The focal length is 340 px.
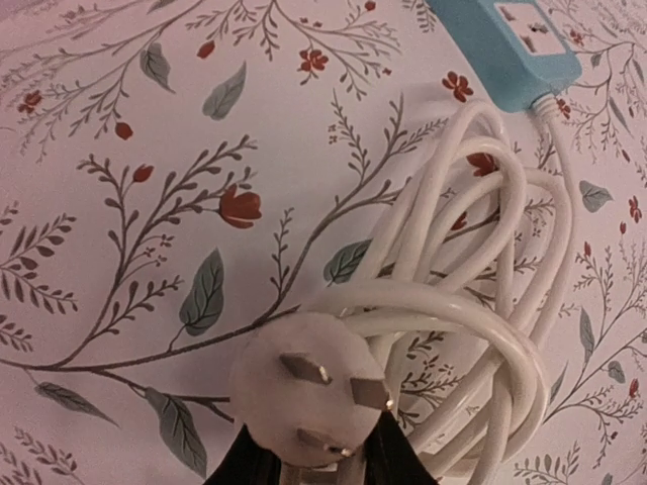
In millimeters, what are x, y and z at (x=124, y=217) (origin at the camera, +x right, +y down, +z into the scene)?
(-75, -7, 118)

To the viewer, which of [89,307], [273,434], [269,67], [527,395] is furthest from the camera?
[269,67]

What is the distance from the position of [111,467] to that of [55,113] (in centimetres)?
15.7

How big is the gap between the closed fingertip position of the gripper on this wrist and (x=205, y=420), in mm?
47

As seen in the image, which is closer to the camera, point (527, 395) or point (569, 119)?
point (527, 395)

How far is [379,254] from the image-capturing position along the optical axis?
0.112m

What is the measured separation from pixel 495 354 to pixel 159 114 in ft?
0.501

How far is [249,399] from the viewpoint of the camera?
0.216 feet

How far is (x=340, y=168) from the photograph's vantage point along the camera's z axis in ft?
0.433

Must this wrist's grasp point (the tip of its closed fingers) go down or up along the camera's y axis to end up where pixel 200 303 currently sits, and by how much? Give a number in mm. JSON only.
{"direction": "up", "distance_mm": 29}

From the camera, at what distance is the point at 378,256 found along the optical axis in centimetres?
11.2

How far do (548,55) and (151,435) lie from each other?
0.778 ft

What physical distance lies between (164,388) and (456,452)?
105 millimetres

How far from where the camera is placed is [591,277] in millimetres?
140

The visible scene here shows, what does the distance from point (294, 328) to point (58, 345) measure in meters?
0.107

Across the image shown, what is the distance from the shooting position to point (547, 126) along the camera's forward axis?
0.152 meters

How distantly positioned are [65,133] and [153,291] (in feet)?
0.279

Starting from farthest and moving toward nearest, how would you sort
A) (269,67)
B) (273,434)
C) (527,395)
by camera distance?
(269,67), (527,395), (273,434)

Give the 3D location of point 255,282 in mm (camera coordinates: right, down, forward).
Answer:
(-23, 16, 120)

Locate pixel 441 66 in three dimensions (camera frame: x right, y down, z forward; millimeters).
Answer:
(59, -84, 149)

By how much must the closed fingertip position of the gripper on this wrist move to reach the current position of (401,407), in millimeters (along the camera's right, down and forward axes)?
(31, 12, 25)

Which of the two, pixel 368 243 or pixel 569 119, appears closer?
pixel 368 243

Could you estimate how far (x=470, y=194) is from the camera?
0.419 feet

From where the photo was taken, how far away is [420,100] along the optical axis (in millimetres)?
143

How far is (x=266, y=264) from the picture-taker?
12.2 cm

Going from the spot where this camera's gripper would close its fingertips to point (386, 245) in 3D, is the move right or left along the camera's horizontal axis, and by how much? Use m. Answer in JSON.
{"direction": "right", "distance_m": 0.022}

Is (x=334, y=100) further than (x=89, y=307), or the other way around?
(x=334, y=100)
